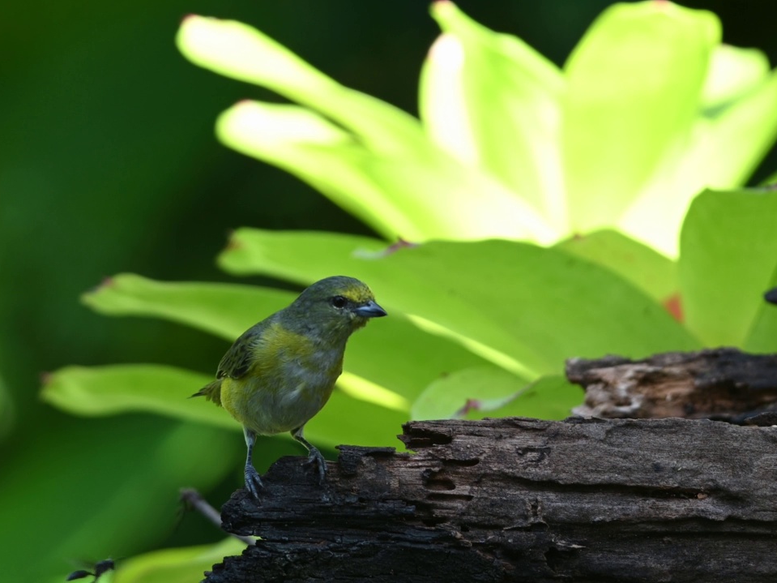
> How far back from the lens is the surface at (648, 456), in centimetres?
Approx. 38.8 centimetres.
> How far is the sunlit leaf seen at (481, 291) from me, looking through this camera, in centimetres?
Approx. 45.0 centimetres.
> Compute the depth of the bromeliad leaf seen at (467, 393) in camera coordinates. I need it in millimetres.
Approx. 456 millimetres.
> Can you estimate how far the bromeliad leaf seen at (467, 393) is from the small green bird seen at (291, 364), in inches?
Approx. 2.2 inches.
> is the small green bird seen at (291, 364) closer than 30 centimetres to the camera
No.
